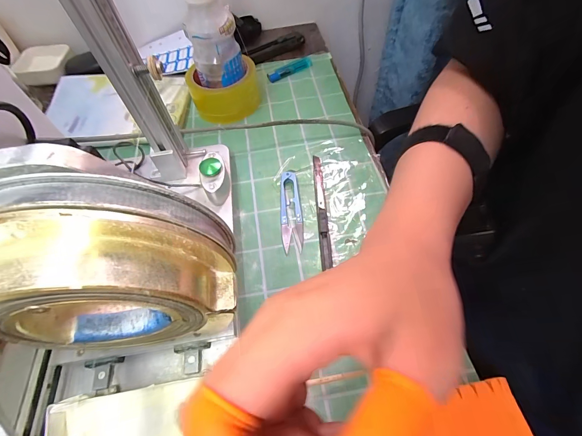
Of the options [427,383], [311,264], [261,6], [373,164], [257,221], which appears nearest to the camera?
[427,383]

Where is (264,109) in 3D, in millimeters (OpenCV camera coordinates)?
(-39, -161, 436)

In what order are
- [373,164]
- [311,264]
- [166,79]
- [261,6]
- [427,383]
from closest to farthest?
[427,383]
[311,264]
[373,164]
[166,79]
[261,6]

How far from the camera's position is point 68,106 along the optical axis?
0.431 meters

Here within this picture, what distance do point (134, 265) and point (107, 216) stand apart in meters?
0.021

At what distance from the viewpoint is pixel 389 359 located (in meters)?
0.107

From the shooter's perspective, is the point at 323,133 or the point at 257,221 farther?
the point at 323,133

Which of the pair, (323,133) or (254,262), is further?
(323,133)

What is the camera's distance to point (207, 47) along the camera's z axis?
371mm

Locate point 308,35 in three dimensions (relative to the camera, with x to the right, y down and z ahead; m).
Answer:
(0.033, -0.341, 0.551)

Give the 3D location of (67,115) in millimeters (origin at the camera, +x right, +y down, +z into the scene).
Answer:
(-321, -148, 423)

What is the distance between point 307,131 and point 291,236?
0.536 ft

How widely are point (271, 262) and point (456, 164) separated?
0.621ft

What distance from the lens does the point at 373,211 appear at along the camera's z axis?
332 millimetres

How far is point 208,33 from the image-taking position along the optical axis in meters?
0.347

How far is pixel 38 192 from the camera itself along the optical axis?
0.106 meters

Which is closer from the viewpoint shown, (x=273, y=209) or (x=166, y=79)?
(x=273, y=209)

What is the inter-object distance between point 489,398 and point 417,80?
532 millimetres

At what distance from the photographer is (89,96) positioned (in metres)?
0.445

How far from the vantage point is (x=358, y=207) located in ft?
1.107

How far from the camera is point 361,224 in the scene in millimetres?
326

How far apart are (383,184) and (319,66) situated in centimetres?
25.6

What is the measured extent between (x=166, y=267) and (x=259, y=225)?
212mm
